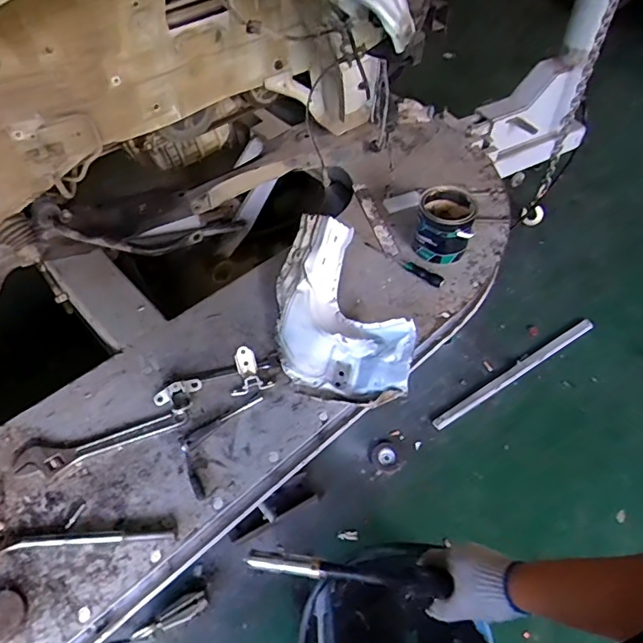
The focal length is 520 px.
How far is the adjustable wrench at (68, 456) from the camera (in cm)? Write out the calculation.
Opposite edges: (13, 460), (182, 425)
Actual size parallel to the image plane ≈ 37.2 cm
Size in the image = √((182 − 13)² + (460 − 425)²) = 173 px
Depth = focal length × actual size ÷ size in the image = 520 × 37.2 ÷ 173 = 111.8 cm
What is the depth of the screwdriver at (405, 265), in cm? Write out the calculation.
Opposite edges: (365, 244), (443, 283)
Actual size parallel to the image plane ≈ 24.8 cm
Size in the image = √((443 − 365)² + (283 − 244)²) = 87 px
Depth = focal length × actual size ÷ size in the image = 520 × 24.8 ÷ 87 = 148.2 cm
